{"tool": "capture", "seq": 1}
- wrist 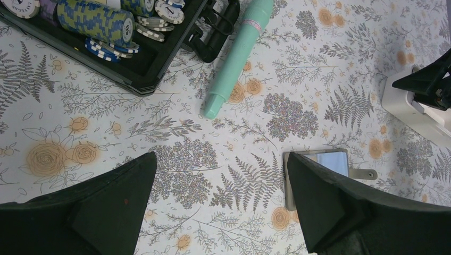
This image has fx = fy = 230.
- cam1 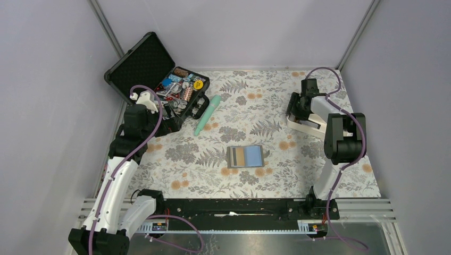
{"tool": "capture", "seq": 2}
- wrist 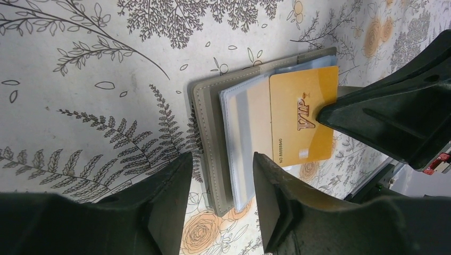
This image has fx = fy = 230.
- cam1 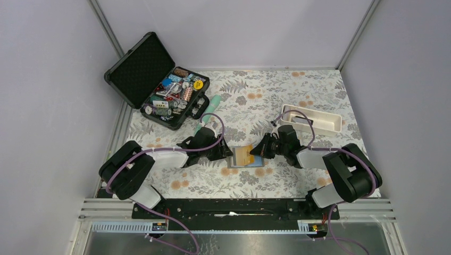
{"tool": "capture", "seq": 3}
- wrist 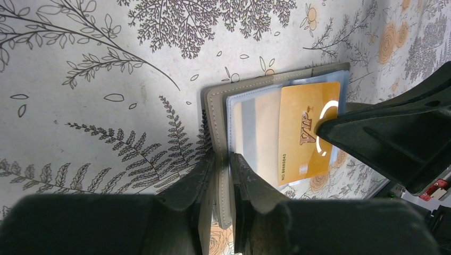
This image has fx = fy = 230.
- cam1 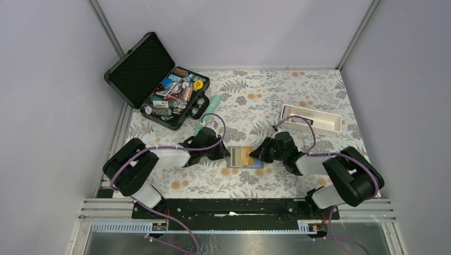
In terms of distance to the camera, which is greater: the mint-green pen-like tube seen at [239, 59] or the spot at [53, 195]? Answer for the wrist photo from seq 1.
The mint-green pen-like tube seen at [239, 59] is more distant.
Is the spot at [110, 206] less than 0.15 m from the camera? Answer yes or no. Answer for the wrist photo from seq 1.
Yes
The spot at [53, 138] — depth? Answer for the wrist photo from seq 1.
Looks like 0.287 m.
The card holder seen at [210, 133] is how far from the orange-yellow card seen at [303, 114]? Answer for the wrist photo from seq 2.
0.084 m
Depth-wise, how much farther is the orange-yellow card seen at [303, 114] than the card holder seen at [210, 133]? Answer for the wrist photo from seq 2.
0.039 m, approximately.
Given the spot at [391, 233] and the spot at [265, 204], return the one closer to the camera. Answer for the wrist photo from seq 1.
the spot at [391, 233]
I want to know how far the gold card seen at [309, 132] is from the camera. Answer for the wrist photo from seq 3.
I'd estimate 0.190 m.
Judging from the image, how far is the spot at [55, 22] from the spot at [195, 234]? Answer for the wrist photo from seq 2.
approx 0.156 m
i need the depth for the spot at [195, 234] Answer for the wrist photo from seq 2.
Around 0.175 m.
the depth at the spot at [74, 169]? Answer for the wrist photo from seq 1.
It's about 0.293 m away.
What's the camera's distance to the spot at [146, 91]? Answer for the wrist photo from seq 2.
0.124 m.
